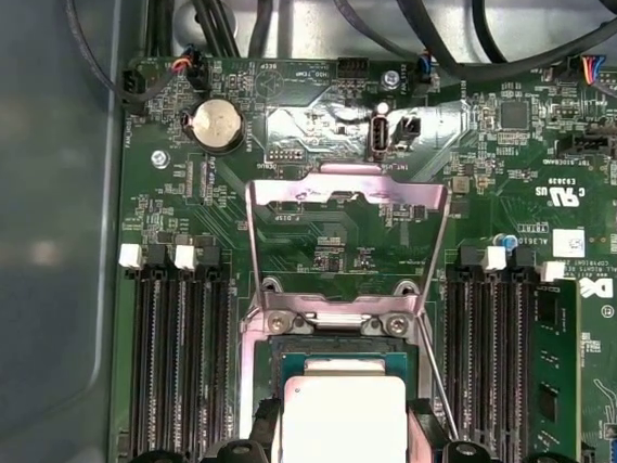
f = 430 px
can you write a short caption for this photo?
a gripper reaches over the open processor socket of a green circuit board.
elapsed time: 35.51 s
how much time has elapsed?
35.51 s have elapsed.
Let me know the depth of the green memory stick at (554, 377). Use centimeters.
14.9 cm
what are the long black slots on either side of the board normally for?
they're for plugging in memory modules.
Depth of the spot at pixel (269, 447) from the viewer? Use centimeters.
11.4 cm
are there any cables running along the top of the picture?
yes, several dark cables run across the top.
